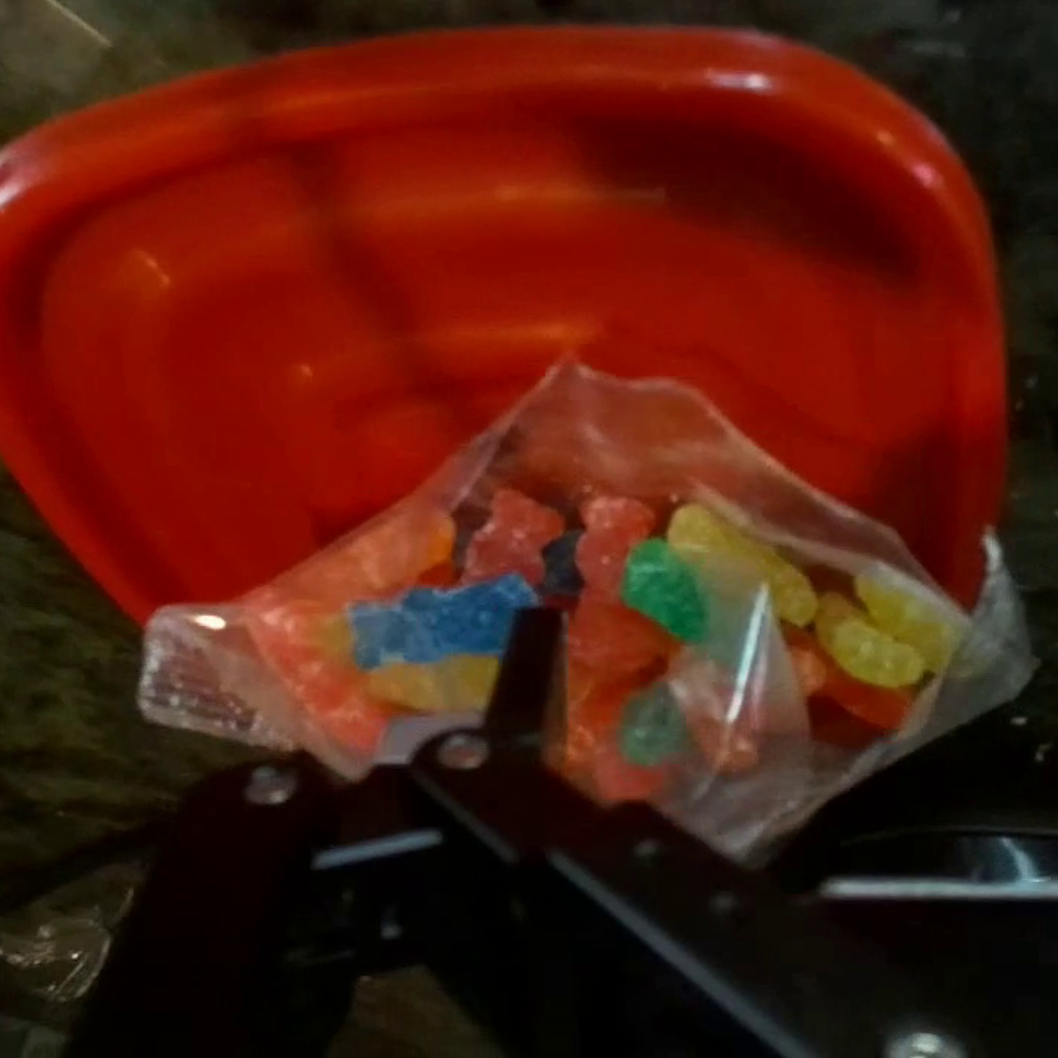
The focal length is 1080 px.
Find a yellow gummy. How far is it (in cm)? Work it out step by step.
Location: (701, 534)
Endpoints: (674, 517), (814, 608)
Span in pixels = √((814 − 674)² + (608 − 517)²) = 167 px
Real span ≈ 2.8 cm
Depth = focal length × real span ÷ span in pixels = 1080 × 2.8 ÷ 167 = 18.1 cm
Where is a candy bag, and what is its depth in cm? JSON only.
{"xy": [857, 681], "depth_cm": 18.3}
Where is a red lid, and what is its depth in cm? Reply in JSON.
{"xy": [290, 254], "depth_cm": 15.3}
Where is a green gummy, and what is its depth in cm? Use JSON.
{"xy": [661, 585], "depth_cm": 17.6}
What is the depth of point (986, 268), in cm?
14.3
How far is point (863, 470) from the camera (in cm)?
17.6
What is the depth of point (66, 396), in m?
0.165
